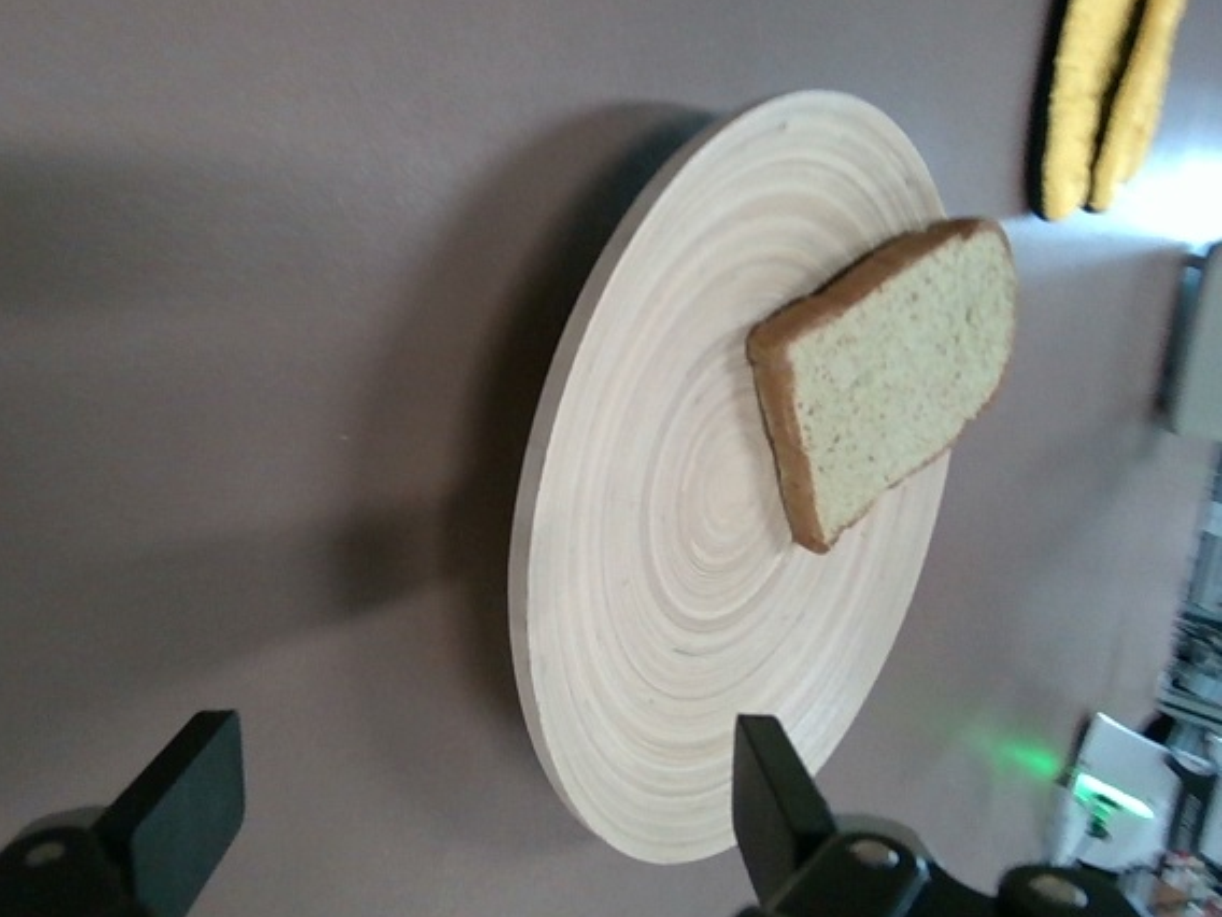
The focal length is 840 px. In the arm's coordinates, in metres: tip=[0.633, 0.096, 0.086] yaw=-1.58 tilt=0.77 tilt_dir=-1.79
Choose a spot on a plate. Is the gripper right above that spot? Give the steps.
Plate: at (685, 612)
Going straight down, the gripper lands at: (276, 624)
Gap right in the image ~ 0.169 m
Gap up in the image ~ -0.046 m
Image right, in the arm's axes = (cos(yaw), sin(yaw)) = (cos(-1.58), sin(-1.58)) = (-0.009, -1.000)
Image up, in the arm's axes = (-sin(yaw), cos(yaw)) = (1.000, -0.009)
Move = gap right * image right + gap up * image up = 0.169 * (-0.009, -1.000) + (-0.046) * (1.000, -0.009) = (-0.048, -0.169) m
Goal = tip + move = (0.633, 0.096) + (-0.048, -0.169) = (0.585, -0.073) m
Length of the move = sqrt((-0.048)**2 + (-0.169)**2) = 0.176 m
Lined up (within 0.02 m)? 0.176 >= 0.02, so no
